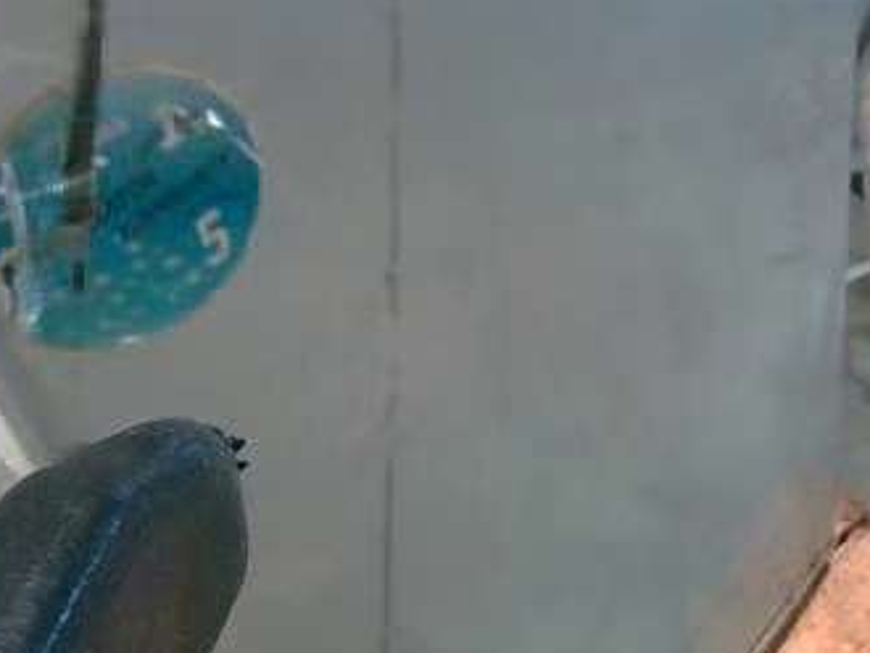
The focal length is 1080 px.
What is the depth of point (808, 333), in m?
0.660
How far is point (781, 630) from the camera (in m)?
0.781
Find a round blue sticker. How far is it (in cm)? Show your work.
Position in the image: (114, 211)
Opposite edges: (11, 313), (224, 101)
Size in pixels = √((224 - 11)² + (313 - 101)²) = 301 px
Actual size ≈ 7.6 cm
Depth = focal length · actual size / size in pixels = 1080 · 7.6 / 301 = 27.3 cm
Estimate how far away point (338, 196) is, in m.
0.324
